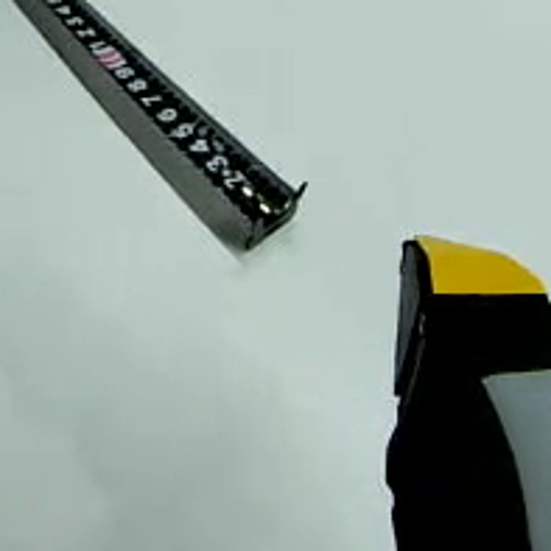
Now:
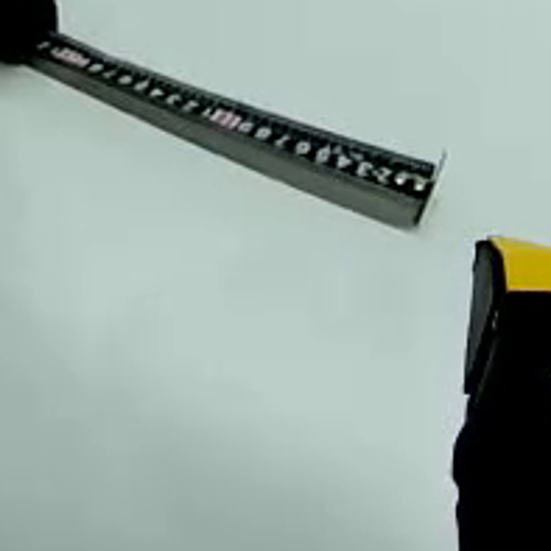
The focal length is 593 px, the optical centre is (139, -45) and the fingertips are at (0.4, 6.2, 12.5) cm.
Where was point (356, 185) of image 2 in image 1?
[199, 178]
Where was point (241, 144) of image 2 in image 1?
[111, 88]
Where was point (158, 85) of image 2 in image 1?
[69, 3]
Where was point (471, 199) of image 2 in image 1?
[328, 246]
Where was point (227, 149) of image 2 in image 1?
[97, 88]
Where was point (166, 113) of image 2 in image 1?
[62, 32]
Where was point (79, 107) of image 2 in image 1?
out of view
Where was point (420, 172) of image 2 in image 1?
[273, 193]
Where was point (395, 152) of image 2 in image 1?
[259, 160]
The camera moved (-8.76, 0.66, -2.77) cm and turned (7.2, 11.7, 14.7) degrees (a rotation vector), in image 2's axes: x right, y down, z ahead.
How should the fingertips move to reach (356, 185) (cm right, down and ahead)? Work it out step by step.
In image 1: (199, 178)
Lens distortion: too large to triangulate
Depth ~ 22.4 cm
Right of the camera ~ 9.1 cm
Down from the camera ~ 9.7 cm
Offset = (right, down, depth) - fingertips = (9.1, 9.7, 22.4) - (0.4, 6.2, 12.5) = (8.7, 3.5, 9.9) cm
Would the fingertips close on that exact spot? no
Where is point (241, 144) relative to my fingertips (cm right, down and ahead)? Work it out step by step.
In image 1: (111, 88)
Lens distortion: small
With the camera's turn undone = (111, 88) rotated by (-7.2, -11.7, -14.7) degrees = (32, 192)
Disparity in x = 32 - 241 = -209 px
Pixels from centre = 32 - 139 = -107 px
Depth = (focal length * move right - pixels from centre * move ahead) / disparity = (593 * (-8.76) - (-107) * (-2.77)) / (-209) = (-5194.68 - 296.39) / (-209) = -5491.07 / (-209) = 26.3 cm
Right of the camera ~ 4.8 cm
Down from the camera ~ 8.8 cm
Offset = (right, down, depth) - fingertips = (4.8, 8.8, 26.3) - (0.4, 6.2, 12.5) = (4.4, 2.6, 13.8) cm
Would the fingertips close on that exact spot? no
